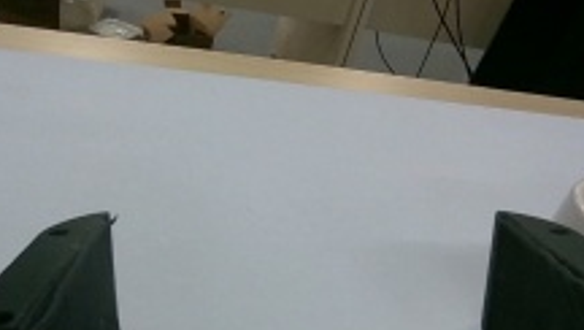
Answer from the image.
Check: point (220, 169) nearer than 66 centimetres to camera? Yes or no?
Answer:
yes
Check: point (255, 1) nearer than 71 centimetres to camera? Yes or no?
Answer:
no
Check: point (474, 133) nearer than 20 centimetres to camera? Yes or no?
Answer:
no
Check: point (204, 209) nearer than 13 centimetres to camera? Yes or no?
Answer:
no
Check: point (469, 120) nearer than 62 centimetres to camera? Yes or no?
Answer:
yes
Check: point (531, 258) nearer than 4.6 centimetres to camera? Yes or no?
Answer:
no
